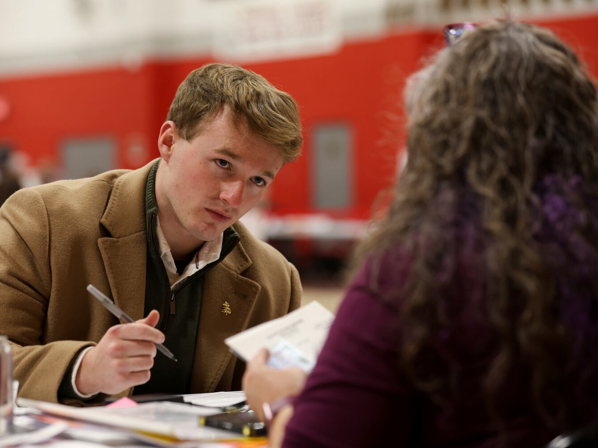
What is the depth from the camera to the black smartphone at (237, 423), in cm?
294.6
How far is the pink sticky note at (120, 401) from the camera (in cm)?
302.8
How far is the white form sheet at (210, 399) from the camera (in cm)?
319.5
